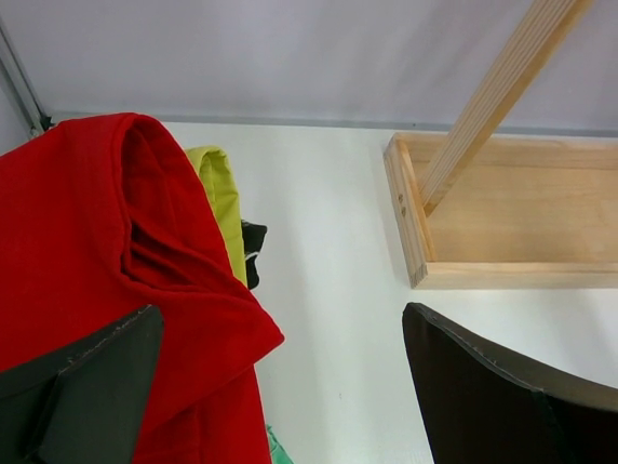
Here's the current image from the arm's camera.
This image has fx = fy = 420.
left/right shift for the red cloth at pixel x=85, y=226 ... 4.7 inches left
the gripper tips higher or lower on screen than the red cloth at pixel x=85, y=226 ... lower
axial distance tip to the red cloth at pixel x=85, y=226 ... 3.8 inches
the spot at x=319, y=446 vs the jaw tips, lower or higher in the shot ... lower
